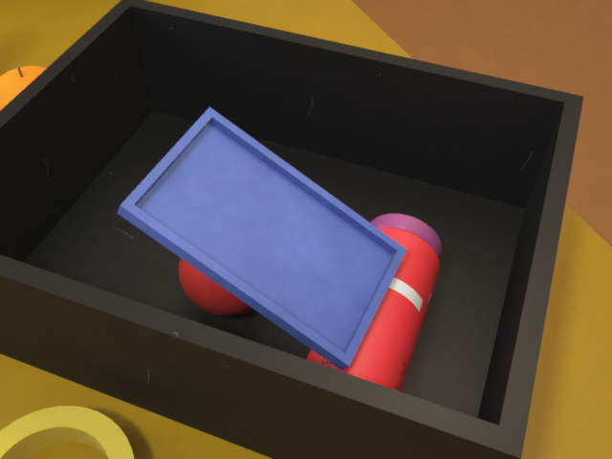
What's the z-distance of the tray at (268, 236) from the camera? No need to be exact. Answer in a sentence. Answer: The camera is separated from the tray at (268, 236) by 17 inches.
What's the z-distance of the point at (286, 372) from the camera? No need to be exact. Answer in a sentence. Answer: The camera is separated from the point at (286, 372) by 14 inches.
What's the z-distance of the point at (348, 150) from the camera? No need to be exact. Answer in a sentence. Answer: The camera is separated from the point at (348, 150) by 24 inches.
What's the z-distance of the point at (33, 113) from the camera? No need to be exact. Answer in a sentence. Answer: The camera is separated from the point at (33, 113) by 20 inches.
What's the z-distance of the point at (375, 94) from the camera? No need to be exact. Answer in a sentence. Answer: The camera is separated from the point at (375, 94) by 22 inches.
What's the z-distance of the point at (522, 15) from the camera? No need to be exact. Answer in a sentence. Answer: The camera is separated from the point at (522, 15) by 88 inches.
